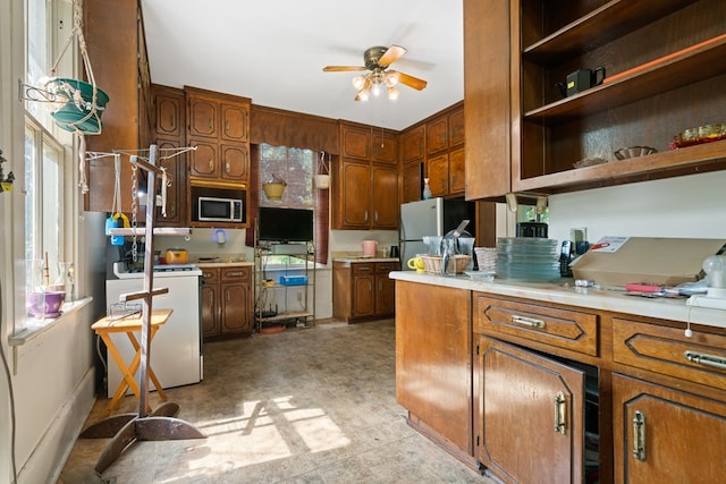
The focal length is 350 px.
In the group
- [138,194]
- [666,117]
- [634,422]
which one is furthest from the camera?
[138,194]

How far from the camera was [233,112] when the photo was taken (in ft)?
14.2

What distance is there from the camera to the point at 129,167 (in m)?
2.44

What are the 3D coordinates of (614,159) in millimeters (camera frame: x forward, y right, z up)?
(1712, 1238, 408)

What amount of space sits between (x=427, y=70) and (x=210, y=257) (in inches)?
134

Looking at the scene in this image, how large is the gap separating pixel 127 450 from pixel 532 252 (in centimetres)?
238

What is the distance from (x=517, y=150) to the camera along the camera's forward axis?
1.85 m

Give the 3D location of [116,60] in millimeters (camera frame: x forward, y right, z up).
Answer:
(2400, -1705, 1254)

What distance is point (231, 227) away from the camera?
4.36 m

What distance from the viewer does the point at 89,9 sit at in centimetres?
233

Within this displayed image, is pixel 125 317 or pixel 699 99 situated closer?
pixel 699 99

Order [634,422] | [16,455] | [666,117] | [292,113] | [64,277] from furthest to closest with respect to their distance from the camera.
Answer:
[292,113] > [64,277] > [666,117] > [16,455] > [634,422]

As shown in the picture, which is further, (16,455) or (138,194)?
(138,194)

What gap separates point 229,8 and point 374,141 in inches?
122

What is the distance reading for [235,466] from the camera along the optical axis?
1762mm

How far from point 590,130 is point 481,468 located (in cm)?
181

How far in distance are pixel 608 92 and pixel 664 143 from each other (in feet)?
1.12

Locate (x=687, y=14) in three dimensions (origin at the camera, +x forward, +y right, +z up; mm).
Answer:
(1458, 1364, 957)

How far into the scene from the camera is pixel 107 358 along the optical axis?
2.58 meters

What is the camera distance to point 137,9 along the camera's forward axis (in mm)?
2502

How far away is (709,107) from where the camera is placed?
4.64ft

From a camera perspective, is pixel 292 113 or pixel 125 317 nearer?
pixel 125 317

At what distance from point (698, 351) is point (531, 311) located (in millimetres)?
509
